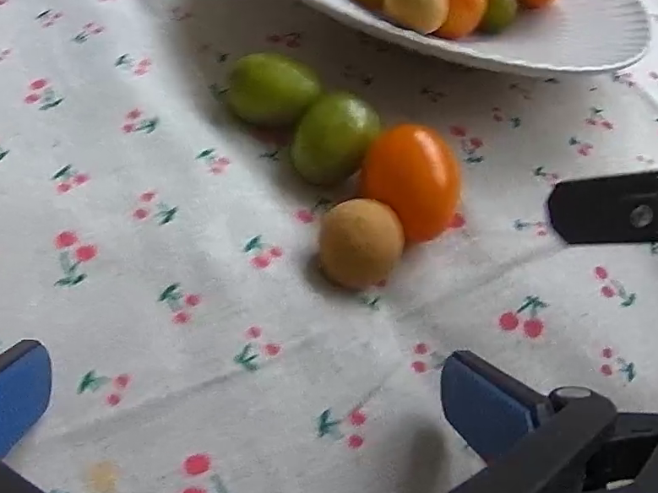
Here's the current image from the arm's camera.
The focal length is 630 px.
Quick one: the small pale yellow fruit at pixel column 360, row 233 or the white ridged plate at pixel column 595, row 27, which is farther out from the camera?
white ridged plate
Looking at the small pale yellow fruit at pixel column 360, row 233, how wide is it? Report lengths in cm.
2.5
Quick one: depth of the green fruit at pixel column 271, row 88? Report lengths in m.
0.218
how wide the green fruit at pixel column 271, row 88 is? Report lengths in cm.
3.3
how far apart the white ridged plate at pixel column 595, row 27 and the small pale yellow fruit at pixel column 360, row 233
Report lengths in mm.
188
